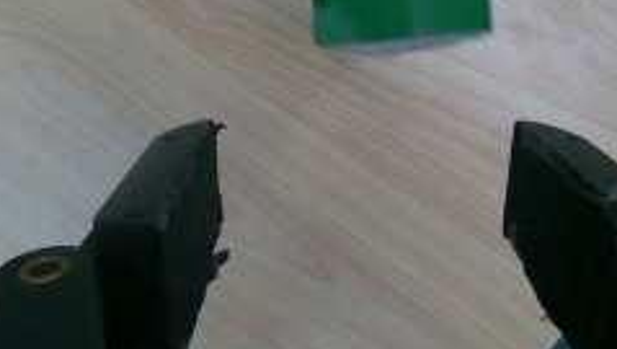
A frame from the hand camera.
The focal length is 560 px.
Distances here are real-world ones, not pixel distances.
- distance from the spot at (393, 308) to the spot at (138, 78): 14.5 cm
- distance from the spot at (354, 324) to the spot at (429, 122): 9.4 cm
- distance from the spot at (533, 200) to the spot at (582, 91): 15.7 cm
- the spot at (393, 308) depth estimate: 24.9 cm
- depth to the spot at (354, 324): 25.1 cm
